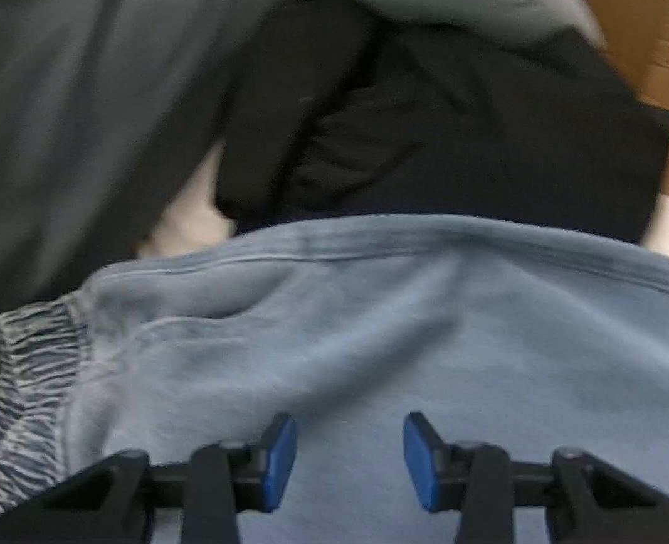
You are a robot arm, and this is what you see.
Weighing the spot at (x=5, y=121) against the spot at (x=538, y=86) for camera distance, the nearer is the spot at (x=5, y=121).
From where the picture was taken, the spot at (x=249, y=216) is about 23cm away.
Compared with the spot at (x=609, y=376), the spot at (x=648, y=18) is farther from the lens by 18cm.
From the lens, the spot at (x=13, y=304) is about 20cm away.
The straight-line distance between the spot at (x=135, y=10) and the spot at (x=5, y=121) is 8cm.
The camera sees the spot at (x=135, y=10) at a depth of 20cm.
